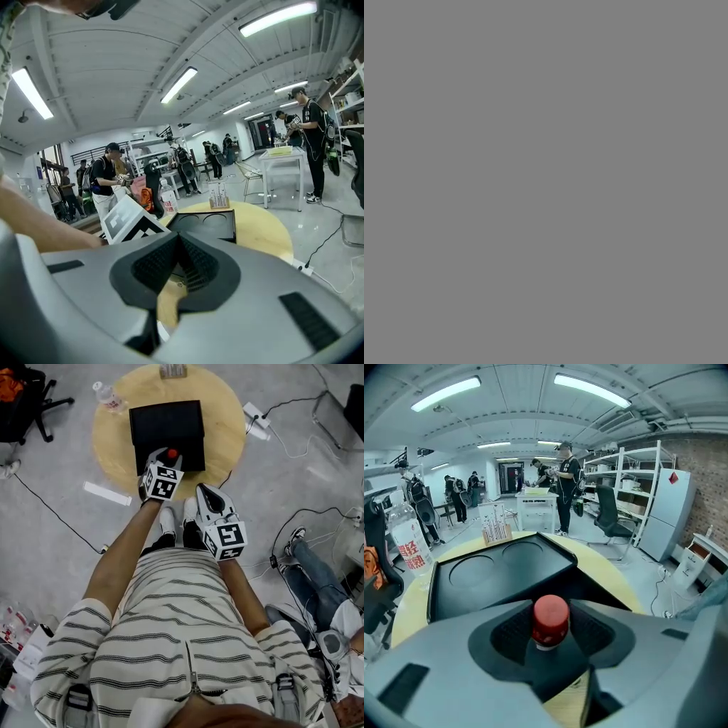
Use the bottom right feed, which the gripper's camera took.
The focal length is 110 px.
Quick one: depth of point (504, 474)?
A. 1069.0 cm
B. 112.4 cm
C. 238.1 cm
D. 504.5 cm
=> D. 504.5 cm
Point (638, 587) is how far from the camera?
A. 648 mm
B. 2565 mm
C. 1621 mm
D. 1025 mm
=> D. 1025 mm
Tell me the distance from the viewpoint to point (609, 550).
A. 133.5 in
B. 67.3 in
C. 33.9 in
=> B. 67.3 in
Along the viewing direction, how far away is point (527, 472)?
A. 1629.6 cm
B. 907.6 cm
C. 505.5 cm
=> C. 505.5 cm
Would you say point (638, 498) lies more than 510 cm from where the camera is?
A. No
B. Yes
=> A. No
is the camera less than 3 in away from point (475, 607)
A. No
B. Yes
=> A. No
